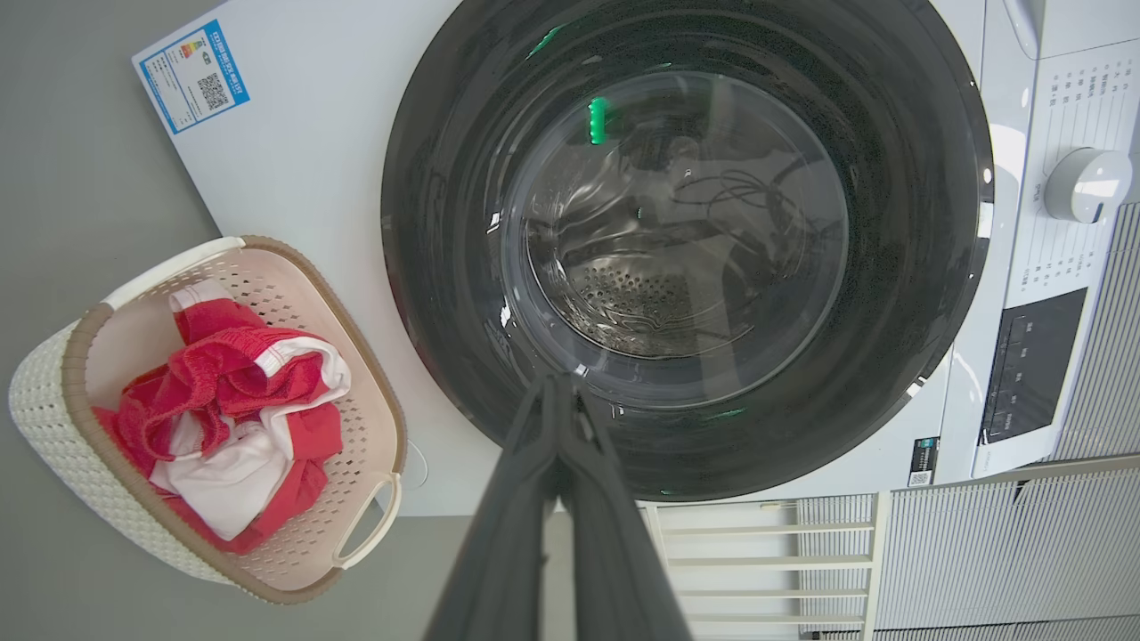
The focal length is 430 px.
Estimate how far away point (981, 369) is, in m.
0.35
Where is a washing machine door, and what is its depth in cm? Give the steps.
Pixel: (890, 268)
Endpoints: (384, 250), (983, 250)
Apparent span = 983 - 384 = 599 px
True span ~ 42.6 cm
Distance from the camera = focal length * true span / apparent span = 430 * 42.6 / 599 = 30.6 cm
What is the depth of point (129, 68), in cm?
37.2
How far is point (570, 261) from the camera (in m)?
0.39
